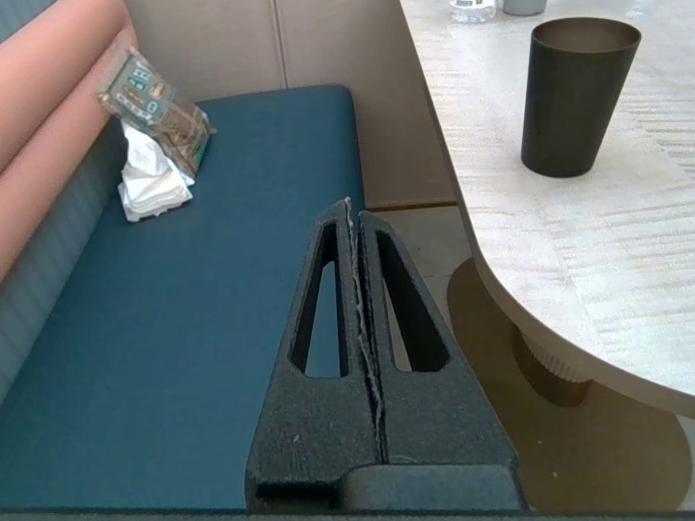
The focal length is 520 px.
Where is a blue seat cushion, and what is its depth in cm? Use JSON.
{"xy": [123, 427], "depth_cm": 70.2}
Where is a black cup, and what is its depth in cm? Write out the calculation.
Location: (574, 127)
Edge pixels: (573, 175), (588, 17)
Size in pixels = sqrt((588 - 573)**2 + (175 - 17)**2) = 159 px
True size ~ 13.2 cm
Distance from the camera = focal length * true size / size in pixels = 520 * 13.2 / 159 = 43.2 cm
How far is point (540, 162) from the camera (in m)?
0.46
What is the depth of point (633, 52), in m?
0.38
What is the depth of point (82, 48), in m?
1.02
